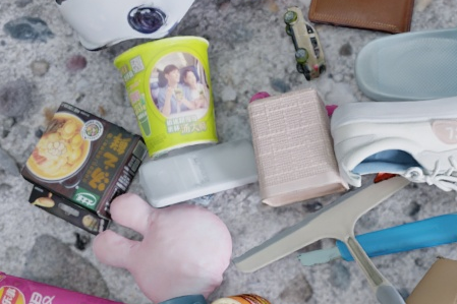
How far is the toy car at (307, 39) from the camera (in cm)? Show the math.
Edge pixels: (293, 6), (315, 79)
Physical size: about 8.9 cm
Size in the image = sqrt((315 - 293)^2 + (79 - 6)^2) = 76 px
Focal length: about 930 px
Depth = focal length * physical size / size in the image = 930 * 8.9 / 76 = 108.9 cm
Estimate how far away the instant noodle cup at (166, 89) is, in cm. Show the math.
Edge pixels: (158, 39), (183, 147)
Physical size: about 12.9 cm
Size in the image = sqrt((183 - 158)^2 + (147 - 39)^2) = 111 px
Depth = focal length * physical size / size in the image = 930 * 12.9 / 111 = 108.1 cm
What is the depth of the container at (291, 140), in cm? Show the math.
Edge pixels: (283, 93), (306, 201)
Physical size: about 12.1 cm
Size in the image = sqrt((306 - 283)^2 + (201 - 93)^2) = 110 px
Depth = focal length * physical size / size in the image = 930 * 12.1 / 110 = 102.3 cm
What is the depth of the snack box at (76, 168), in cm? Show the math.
Edge pixels: (104, 118), (56, 216)
Physical size: about 12.9 cm
Size in the image = sqrt((104 - 56)^2 + (216 - 118)^2) = 109 px
Depth = focal length * physical size / size in the image = 930 * 12.9 / 109 = 110.1 cm
